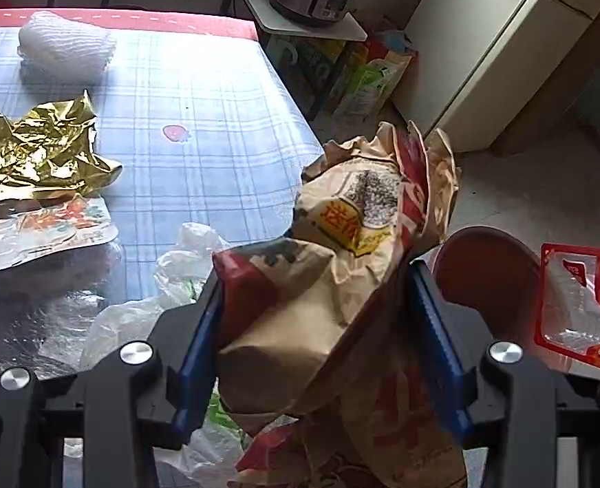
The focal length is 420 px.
Let me know the depth of the spot at pixel <223, 166>.
About 419 millimetres.
I want the one farther from the camera, the spot at pixel <115, 162> or the spot at pixel <291, 79>.
The spot at pixel <291, 79>.
From where the camera stands, is the spot at pixel <25, 348> or the spot at pixel <179, 386> closer?
The spot at pixel <179, 386>.
How far off is the spot at pixel <137, 254> from whoever took this picture?
About 343 millimetres.
Any idea how far the spot at pixel <223, 166> is from the spot at pixel <115, 162>?
About 111 millimetres.
In this picture, how far from the camera is the spot at pixel <188, 468>?
About 206 millimetres.
